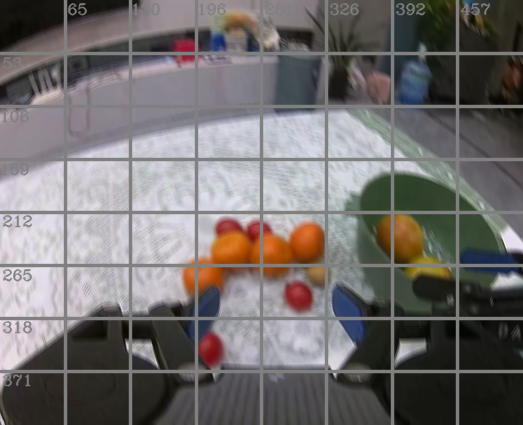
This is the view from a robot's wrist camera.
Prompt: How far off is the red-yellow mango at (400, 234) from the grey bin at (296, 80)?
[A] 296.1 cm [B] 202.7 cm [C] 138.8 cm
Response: [C]

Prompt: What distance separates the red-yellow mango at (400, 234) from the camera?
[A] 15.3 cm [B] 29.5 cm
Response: [B]

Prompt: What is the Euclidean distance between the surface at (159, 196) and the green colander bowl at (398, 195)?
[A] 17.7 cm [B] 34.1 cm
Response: [B]

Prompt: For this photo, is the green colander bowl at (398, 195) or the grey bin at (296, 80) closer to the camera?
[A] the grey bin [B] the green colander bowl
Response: [B]

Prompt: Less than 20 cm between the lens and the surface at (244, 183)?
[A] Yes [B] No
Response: [B]

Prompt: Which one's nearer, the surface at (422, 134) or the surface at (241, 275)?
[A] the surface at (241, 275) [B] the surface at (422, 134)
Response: [A]

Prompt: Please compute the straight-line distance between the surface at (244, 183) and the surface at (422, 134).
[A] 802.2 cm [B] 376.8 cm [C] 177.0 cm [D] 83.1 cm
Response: [C]

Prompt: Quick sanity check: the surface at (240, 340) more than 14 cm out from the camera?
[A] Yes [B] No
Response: [A]

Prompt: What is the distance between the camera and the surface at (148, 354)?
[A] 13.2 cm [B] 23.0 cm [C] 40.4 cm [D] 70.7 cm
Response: [B]

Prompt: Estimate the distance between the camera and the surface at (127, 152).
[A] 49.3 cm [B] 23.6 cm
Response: [A]

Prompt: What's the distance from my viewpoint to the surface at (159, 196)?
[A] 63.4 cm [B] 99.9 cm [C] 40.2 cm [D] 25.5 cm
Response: [C]

